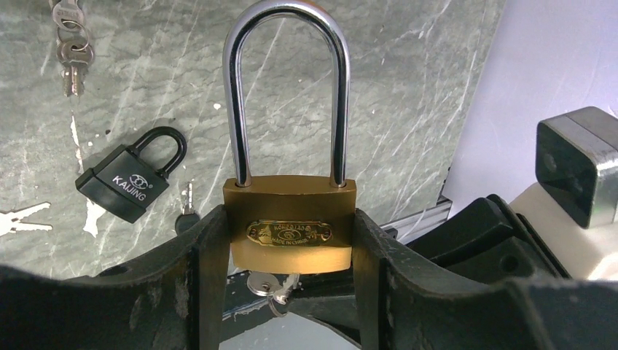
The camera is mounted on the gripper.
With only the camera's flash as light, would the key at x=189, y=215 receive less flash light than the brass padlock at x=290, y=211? yes
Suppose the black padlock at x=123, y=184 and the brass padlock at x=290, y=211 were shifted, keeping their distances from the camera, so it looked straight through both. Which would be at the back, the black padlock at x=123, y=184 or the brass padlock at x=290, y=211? the black padlock
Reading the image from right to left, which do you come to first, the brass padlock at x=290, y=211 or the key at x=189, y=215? the brass padlock
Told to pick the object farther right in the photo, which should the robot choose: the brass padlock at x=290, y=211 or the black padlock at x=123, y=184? the brass padlock
